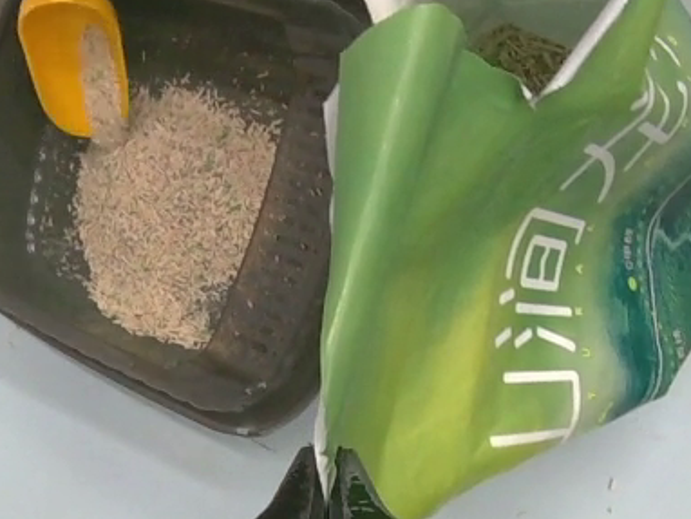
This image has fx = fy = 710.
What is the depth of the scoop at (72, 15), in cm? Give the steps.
True size ≈ 5.6 cm
Edges: (18, 29), (111, 6)
Size in pixels = √((111 - 18)² + (29 - 6)²) = 96 px
Depth = focal length × true size / size in pixels = 710 × 5.6 / 96 = 41.4 cm
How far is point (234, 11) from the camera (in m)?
0.40
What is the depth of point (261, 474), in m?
0.47
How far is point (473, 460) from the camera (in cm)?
18.9
